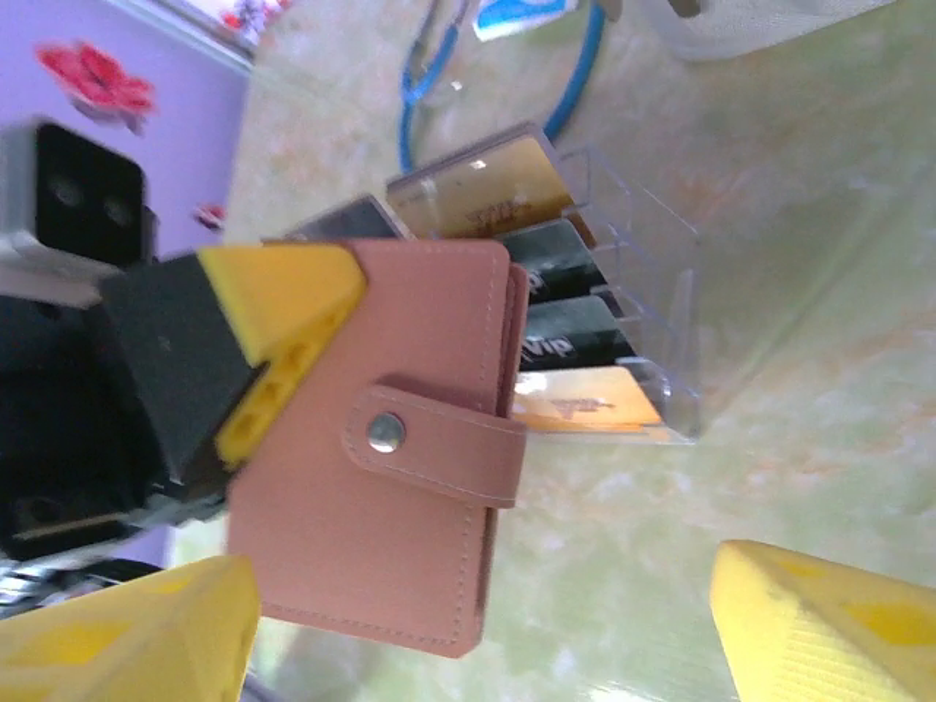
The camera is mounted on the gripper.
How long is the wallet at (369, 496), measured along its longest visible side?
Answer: 10.5 centimetres
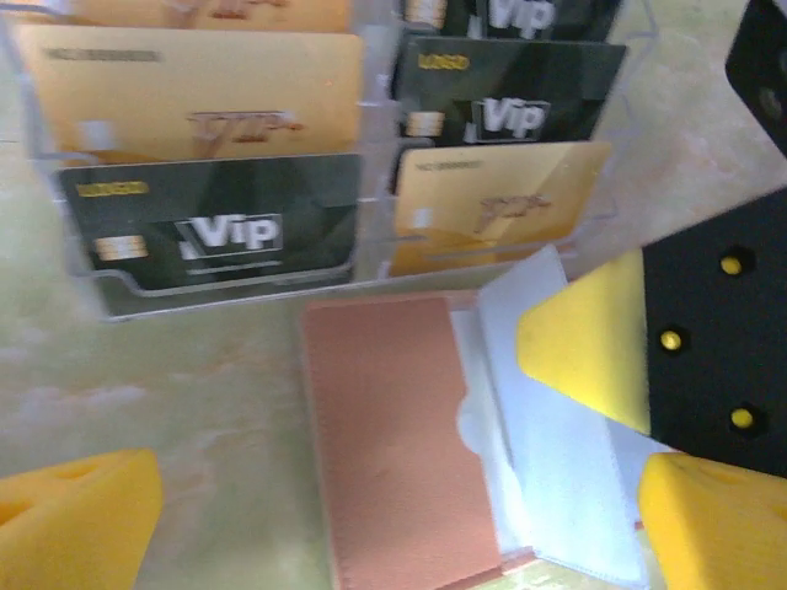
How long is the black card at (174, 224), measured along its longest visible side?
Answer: 8.3 centimetres
